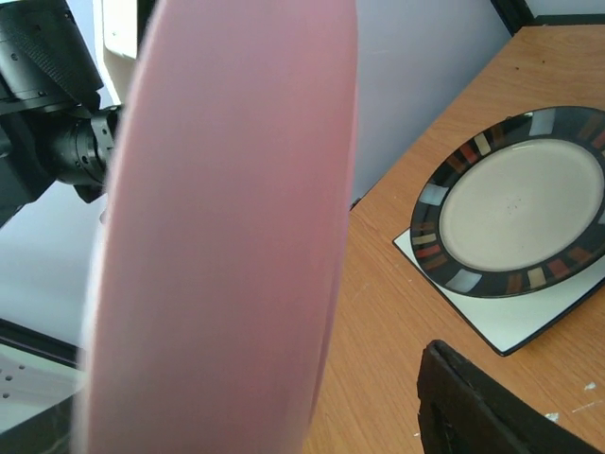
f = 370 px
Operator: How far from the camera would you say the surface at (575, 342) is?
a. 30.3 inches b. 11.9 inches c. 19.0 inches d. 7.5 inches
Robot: b
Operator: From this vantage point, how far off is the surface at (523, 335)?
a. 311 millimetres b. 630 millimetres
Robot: a
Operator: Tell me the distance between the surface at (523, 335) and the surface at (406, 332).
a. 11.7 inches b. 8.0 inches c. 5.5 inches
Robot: c
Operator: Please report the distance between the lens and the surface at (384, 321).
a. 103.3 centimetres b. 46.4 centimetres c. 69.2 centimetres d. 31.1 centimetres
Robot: b
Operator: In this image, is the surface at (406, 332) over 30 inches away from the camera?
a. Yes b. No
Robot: b
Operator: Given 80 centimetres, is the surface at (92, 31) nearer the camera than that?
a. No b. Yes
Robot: b
